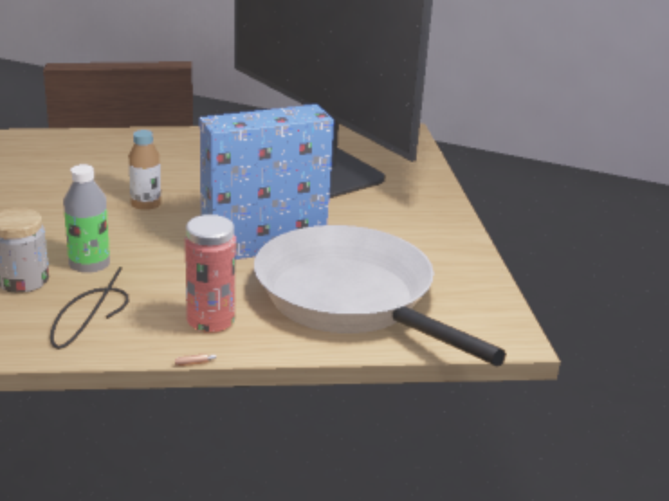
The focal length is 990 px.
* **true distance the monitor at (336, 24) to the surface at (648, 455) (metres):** 1.4
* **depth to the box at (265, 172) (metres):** 1.4
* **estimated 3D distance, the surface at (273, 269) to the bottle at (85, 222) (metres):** 0.3
